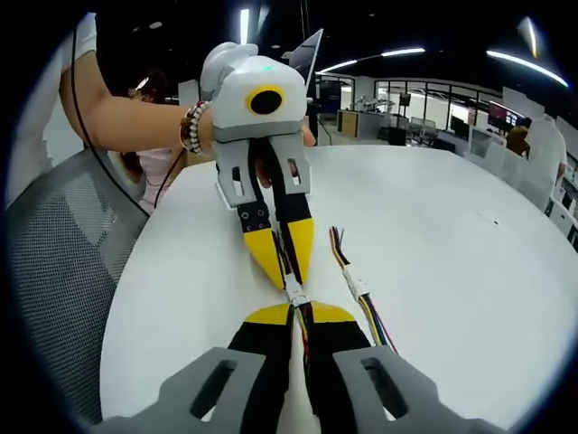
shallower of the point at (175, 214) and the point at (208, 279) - the point at (208, 279)
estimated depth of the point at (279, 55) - 388 cm
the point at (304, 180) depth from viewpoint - 16 cm
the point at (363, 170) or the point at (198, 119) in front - the point at (198, 119)
